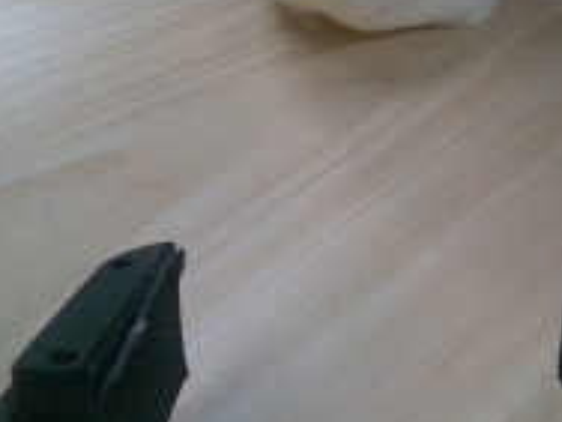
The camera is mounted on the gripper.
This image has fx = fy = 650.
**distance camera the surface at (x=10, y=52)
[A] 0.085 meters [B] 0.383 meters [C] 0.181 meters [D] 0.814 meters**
[C]

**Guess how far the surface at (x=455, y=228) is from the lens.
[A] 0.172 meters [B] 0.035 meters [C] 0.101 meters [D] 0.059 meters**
[A]

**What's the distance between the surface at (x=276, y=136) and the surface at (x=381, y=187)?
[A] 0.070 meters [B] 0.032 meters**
[B]

